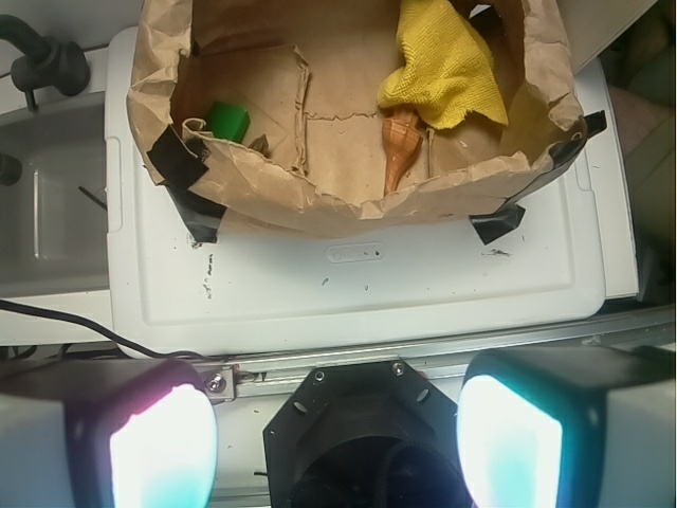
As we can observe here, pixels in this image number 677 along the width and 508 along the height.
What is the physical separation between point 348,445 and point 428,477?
0.05 m

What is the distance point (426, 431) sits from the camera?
22.3 centimetres

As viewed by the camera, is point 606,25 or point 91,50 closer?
point 606,25

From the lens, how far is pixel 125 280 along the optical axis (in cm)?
28.6

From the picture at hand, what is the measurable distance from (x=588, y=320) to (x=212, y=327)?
0.31 m

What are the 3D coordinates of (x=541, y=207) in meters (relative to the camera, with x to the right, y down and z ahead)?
(0.184, -0.043, 0.284)

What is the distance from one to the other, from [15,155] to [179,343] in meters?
0.24

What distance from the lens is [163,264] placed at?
28.7 cm

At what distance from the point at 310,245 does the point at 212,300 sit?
3.63 inches

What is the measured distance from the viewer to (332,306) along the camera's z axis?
0.28m

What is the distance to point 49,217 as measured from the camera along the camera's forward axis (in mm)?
295

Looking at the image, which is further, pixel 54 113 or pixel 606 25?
pixel 54 113

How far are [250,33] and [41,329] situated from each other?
1.028 feet

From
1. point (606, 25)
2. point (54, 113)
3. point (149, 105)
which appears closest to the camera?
point (149, 105)

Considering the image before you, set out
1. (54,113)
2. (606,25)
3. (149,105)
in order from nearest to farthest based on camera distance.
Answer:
(149,105)
(606,25)
(54,113)

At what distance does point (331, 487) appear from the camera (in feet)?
0.61

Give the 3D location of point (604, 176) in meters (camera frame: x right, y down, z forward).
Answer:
(0.247, -0.073, 0.286)

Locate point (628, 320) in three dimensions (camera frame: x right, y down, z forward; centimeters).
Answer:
(26.2, 5.2, 27.5)

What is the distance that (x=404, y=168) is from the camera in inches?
11.03

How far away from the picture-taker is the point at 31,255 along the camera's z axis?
29.3 centimetres

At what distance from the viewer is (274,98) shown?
29.3cm

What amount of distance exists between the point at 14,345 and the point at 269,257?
244 millimetres

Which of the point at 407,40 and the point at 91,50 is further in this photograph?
the point at 91,50
